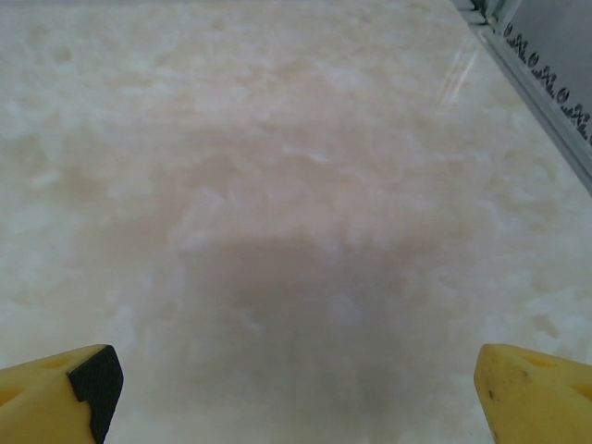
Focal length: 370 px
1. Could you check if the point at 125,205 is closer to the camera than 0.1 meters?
nope
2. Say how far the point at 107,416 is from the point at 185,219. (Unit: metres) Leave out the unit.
0.140
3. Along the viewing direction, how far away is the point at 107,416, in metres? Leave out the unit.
0.088
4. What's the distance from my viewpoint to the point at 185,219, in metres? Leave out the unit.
0.218
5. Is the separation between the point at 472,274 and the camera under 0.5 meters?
yep
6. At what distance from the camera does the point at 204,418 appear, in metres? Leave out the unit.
0.163
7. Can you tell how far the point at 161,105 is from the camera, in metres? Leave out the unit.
0.270
